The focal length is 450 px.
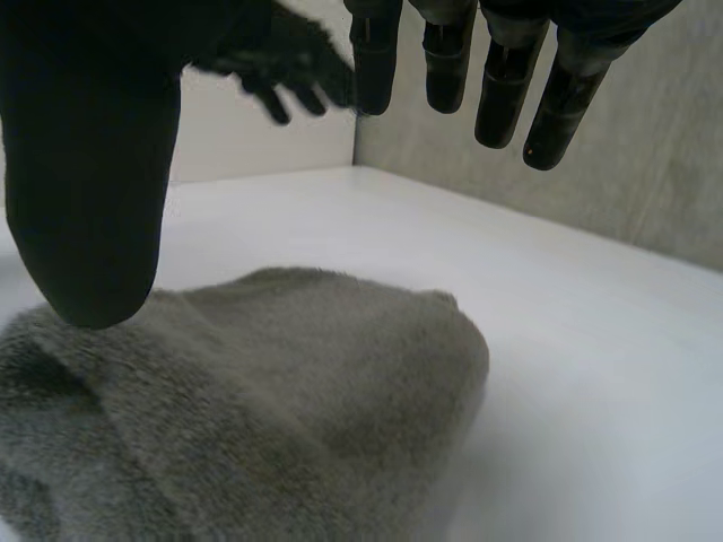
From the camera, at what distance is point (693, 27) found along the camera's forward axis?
50.9 cm

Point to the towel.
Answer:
(272,396)

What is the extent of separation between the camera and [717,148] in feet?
1.731

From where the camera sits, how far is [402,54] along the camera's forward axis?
732 mm

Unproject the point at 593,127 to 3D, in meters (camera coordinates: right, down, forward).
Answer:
(0.320, -0.190, 0.598)

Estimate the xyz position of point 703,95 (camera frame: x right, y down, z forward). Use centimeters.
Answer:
(40.8, -20.3, 52.1)

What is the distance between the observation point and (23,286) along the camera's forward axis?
0.434 m

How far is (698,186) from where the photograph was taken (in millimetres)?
550

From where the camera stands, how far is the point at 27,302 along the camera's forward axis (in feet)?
1.382

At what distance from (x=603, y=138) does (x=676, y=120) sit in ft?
0.264

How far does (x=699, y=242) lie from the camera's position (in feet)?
1.860

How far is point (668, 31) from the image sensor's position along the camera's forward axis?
522 millimetres
